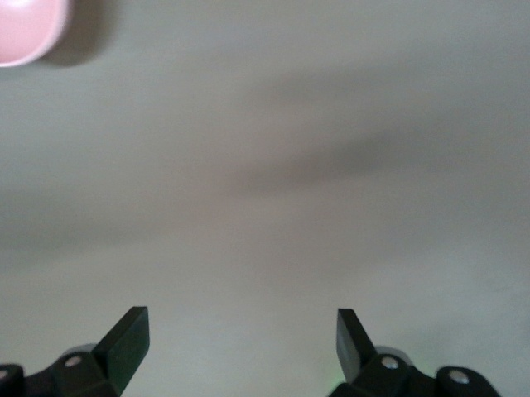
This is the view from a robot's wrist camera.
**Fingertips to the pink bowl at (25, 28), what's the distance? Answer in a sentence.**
The gap between the jaw tips and the pink bowl at (25, 28) is about 33.6cm.

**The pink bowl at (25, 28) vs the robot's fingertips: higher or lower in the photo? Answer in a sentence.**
The pink bowl at (25, 28) is higher in the photo.

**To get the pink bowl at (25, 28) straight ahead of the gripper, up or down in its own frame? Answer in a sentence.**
For pointing at the pink bowl at (25, 28), the required vertical shift in the gripper's own frame is up.

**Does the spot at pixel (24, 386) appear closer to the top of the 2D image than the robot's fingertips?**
No.

